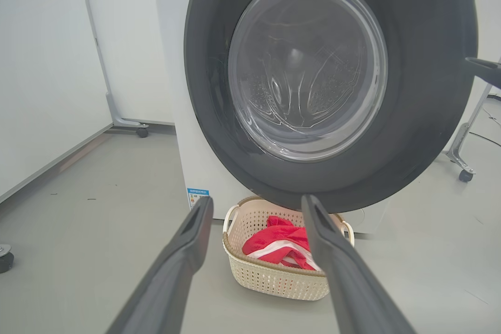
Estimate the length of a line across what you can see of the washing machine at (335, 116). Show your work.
True span: about 50.9 cm
Opposite edges: (173, 116), (460, 116)
Apparent span = 460 - 173 = 287 px
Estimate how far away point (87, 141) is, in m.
1.036
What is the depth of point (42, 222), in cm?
67.7
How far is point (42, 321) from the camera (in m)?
0.443
